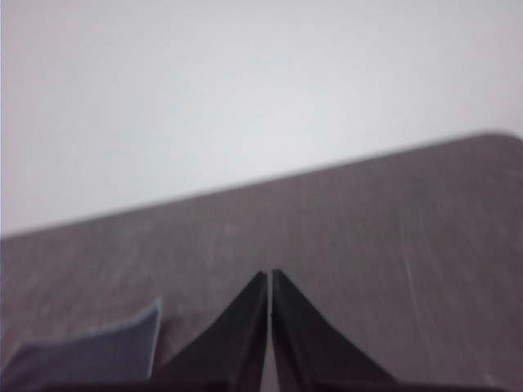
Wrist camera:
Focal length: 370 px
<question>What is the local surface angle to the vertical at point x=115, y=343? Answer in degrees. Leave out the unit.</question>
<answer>89</answer>
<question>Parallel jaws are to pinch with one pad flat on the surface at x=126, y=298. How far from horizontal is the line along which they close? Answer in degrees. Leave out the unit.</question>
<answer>90</answer>
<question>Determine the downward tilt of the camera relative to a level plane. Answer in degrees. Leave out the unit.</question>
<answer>25</answer>
